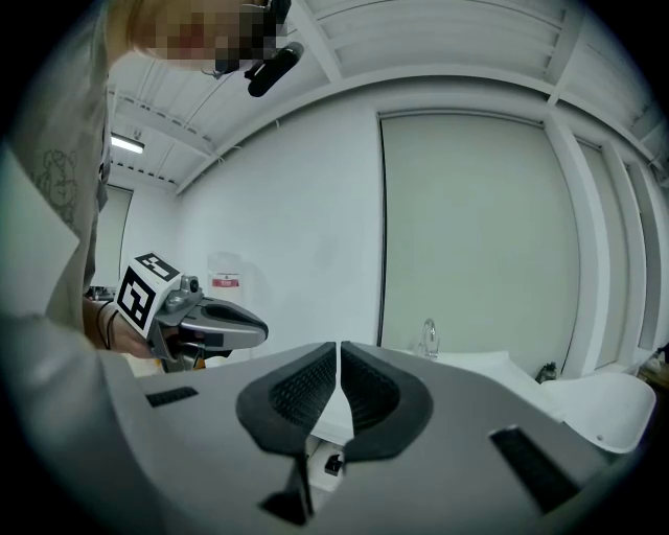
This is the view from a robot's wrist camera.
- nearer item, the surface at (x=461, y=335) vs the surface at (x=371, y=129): The surface at (x=461, y=335).
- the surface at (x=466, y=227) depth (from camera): 75 centimeters.
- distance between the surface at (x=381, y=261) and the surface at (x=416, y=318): 40 centimeters.
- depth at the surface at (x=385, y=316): 91 centimeters.
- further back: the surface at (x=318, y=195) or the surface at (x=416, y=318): The surface at (x=318, y=195).
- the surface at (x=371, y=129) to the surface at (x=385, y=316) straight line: 124 centimeters.
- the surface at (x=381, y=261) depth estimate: 88 centimeters.
